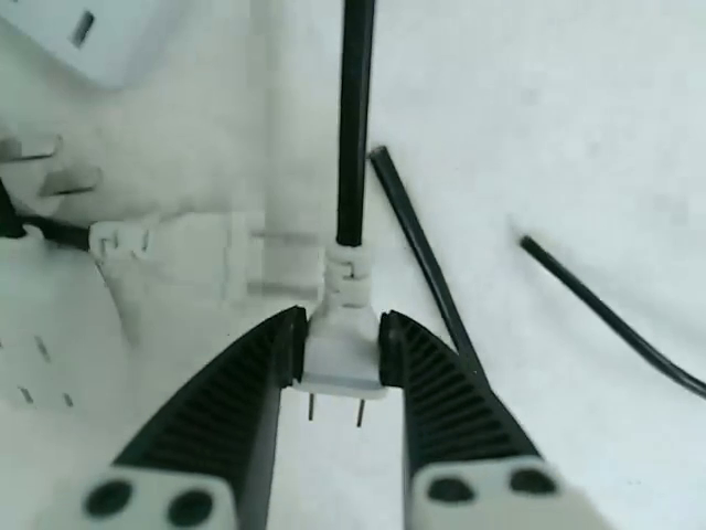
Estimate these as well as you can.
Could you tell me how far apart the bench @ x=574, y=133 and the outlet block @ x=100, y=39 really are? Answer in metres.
Estimated: 0.108 m.
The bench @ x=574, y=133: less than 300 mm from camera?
yes
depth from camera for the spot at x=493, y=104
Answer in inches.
I'd say 4.5 in.
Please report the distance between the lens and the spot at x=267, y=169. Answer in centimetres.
Close to 12.3 cm.
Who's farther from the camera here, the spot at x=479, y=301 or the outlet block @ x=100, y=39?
The spot at x=479, y=301.
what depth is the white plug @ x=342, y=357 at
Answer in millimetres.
Somewhere near 124 mm.
